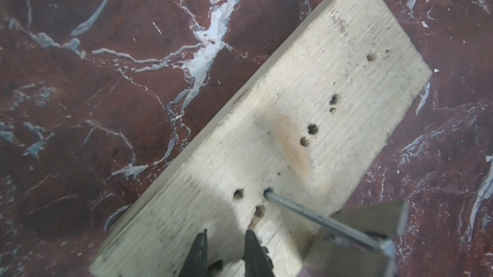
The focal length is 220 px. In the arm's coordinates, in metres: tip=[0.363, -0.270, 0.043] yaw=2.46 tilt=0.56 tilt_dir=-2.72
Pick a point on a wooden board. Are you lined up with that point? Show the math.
Wooden board: pixel (342, 79)
Spot straight below the gripper: (222, 234)
Error right in the picture ≈ 0.071 m
Error up in the picture ≈ 0.070 m
Picture right, in the arm's axes = (cos(yaw), sin(yaw)) = (cos(2.46), sin(2.46)) = (-0.777, 0.630)
Picture up, in the arm's axes = (-sin(yaw), cos(yaw)) = (-0.630, -0.777)
Move = error right × picture right + error up × picture up = 0.071 × (-0.777, 0.630) + 0.070 × (-0.630, -0.777) = (-0.099, -0.010) m
Target = tip + move = (0.363, -0.270) + (-0.099, -0.010) = (0.264, -0.280) m
Distance to move = √((-0.099)² + (-0.010)²) = 0.100 m
Lined up (within 0.02 m)? 0.100 ≥ 0.02, so no
